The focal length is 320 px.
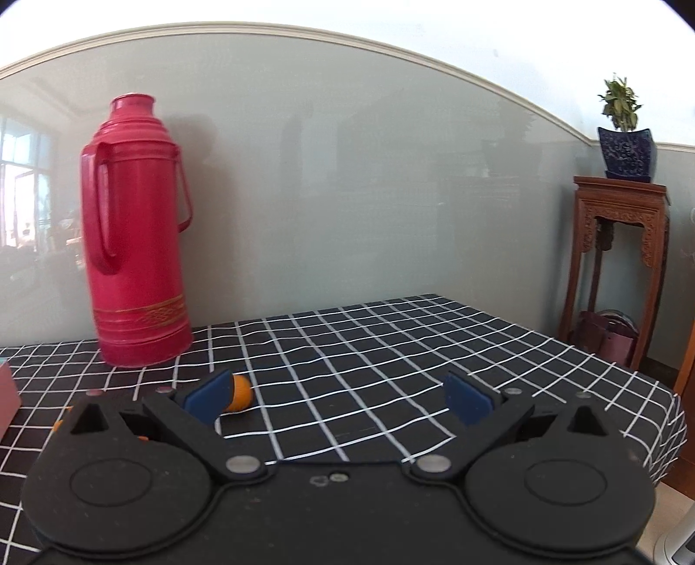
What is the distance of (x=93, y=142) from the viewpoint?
0.276 meters

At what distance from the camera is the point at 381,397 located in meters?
0.308

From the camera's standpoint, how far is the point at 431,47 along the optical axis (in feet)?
1.875

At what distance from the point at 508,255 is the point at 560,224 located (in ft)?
1.081

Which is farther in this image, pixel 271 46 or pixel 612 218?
pixel 612 218

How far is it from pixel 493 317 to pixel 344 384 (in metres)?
0.319

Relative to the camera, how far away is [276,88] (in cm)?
47.2

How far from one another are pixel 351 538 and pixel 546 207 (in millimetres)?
1062

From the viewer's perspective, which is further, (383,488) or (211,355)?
(211,355)

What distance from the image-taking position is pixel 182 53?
38.8cm

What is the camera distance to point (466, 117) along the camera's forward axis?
64.0 centimetres

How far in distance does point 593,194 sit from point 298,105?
80.0cm

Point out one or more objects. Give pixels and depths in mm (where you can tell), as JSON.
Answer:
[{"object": "black checked tablecloth", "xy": [391, 370], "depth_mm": 364}, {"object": "carved plant stand", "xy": [622, 211]}]

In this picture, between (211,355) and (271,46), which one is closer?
(211,355)

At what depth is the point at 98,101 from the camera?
1.151 feet

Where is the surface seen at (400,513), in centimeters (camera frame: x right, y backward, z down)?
(1.0, -4.4, 3.6)

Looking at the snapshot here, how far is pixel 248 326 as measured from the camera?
0.493 metres

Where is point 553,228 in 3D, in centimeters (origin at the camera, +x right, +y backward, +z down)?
(68.6, -86.2, -21.4)
